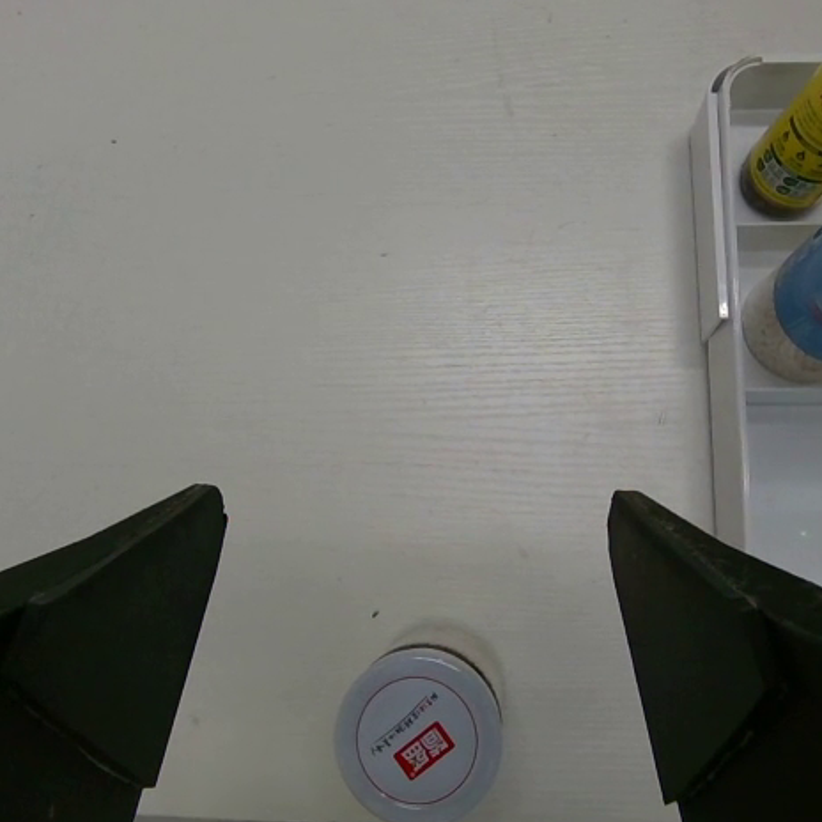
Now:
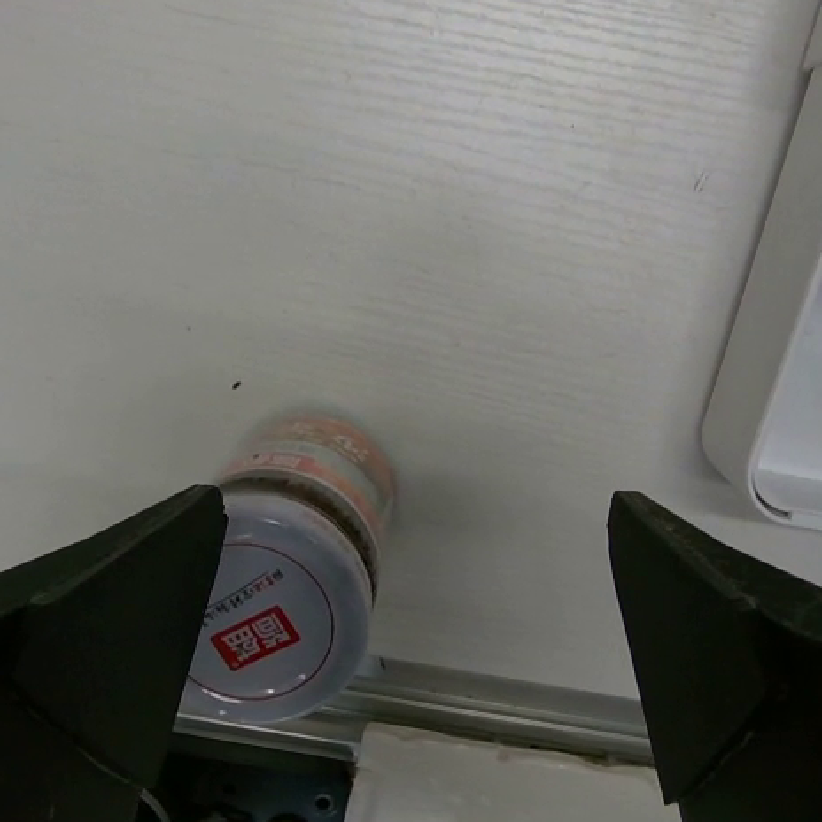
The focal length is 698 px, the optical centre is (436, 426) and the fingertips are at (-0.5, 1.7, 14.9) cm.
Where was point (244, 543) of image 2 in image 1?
[407, 677]
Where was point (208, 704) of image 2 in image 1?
[396, 813]
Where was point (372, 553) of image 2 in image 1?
[495, 691]
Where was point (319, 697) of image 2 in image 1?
[473, 798]
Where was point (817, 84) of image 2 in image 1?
[712, 348]
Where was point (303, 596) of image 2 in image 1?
[453, 711]
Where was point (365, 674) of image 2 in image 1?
out of view
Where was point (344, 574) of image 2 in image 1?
[479, 693]
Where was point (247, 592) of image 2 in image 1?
[415, 714]
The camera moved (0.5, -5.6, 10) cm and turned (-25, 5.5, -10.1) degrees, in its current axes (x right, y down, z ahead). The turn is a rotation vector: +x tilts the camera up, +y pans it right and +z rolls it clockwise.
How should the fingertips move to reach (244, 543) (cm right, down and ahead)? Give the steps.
In image 1: (407, 677)
Lens distortion: small
Without the rotation = (407, 677) rotated by (25, -5.5, 10.1) degrees = (327, 350)
Shift in y = 350 - 543 = -193 px
Pixels from centre = 350 - 426 = -76 px
Depth = (focal length · move down - pixels from centre · move ahead) / shift = (698 · (-5.6) - (-76) · 10) / (-193) = (-3908.8 - (-760)) / (-193) = -3148.8 / (-193) = 16.3 cm
Right of the camera = (x - centre x) · depth / focal length = (244 - 436) · 16.3 / 698 = -4.5 cm
Down from the camera = (y - centre y) · depth / focal length = (543 - 426) · 16.3 / 698 = 2.7 cm
Offset = (right, down, depth) - fingertips = (-4.5, 2.7, 16.3) - (-0.5, 1.7, 14.9) = (-4.0, 1.0, 1.4) cm
Would closing now pinch that exact spot? maybe
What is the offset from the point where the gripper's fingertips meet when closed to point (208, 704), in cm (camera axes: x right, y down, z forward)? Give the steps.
In image 1: (396, 813)
Lens distortion: small
Without the rotation = (396, 813) rotated by (25, -5.5, 10.1) degrees = (302, 462)
Shift in y = 462 - 704 = -242 px
Pixels from centre = 462 - 426 = 36 px
Depth = (focal length · move down - pixels from centre · move ahead) / shift = (698 · (-5.6) - 36 · 10) / (-242) = (-3908.8 - 360) / (-242) = -4268.8 / (-242) = 17.6 cm
Right of the camera = (x - centre x) · depth / focal length = (208 - 436) · 17.6 / 698 = -5.7 cm
Down from the camera = (y - centre y) · depth / focal length = (704 - 426) · 17.6 / 698 = 7.0 cm
Offset = (right, down, depth) - fingertips = (-5.7, 7.0, 17.6) - (-0.5, 1.7, 14.9) = (-5.2, 5.3, 2.7) cm
Would closing now pinch that exact spot? no
